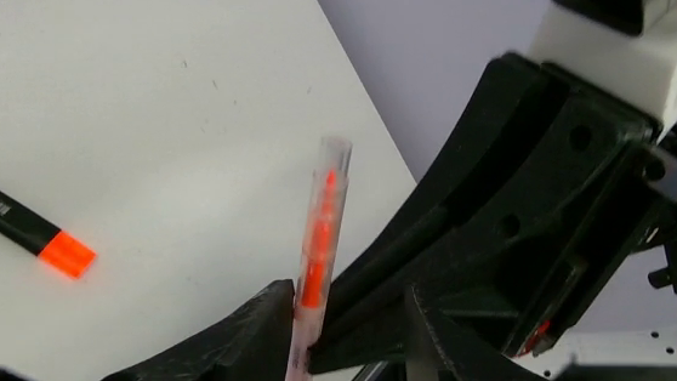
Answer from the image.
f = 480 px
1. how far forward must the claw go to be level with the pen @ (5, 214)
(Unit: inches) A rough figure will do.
The pen @ (5, 214) is 6 in ahead.
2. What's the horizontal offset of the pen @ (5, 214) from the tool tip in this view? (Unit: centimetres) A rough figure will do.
Probably 26 cm to the left.
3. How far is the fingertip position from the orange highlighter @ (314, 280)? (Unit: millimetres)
12 mm away.
